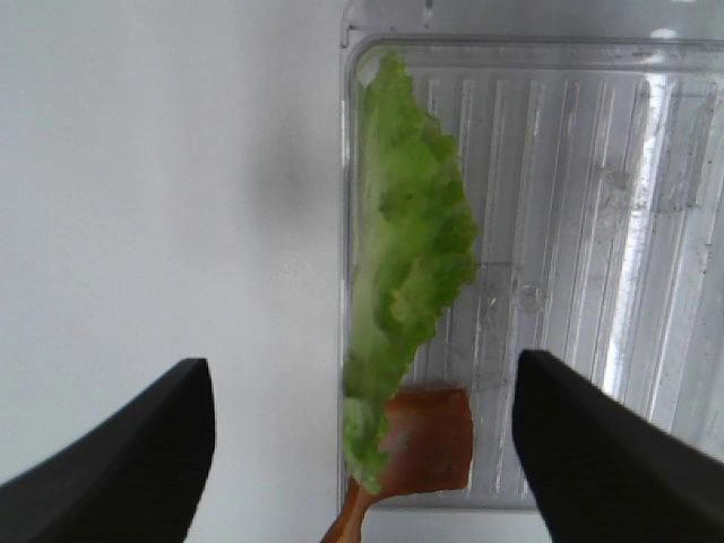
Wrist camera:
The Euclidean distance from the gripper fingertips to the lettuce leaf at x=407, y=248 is 3.4 cm.
